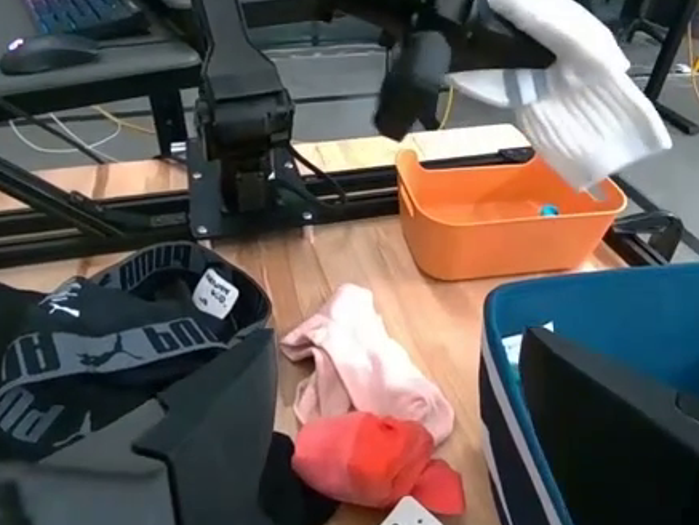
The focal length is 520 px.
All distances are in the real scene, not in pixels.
Q1. Any idea how far point (x=79, y=368) is from point (x=223, y=98)? Tell me briefly.
A1. Approximately 27.9 cm.

Q2. Which lies at a shorter distance from the camera: point (x=586, y=152) or point (x=223, y=98)? Tell me briefly.
A2. Should be point (x=586, y=152).

Q3. What depth would a depth sensor at the camera report for point (x=656, y=389)? Answer in a sentence.
A3. It's roughly 7.5 cm from the lens.

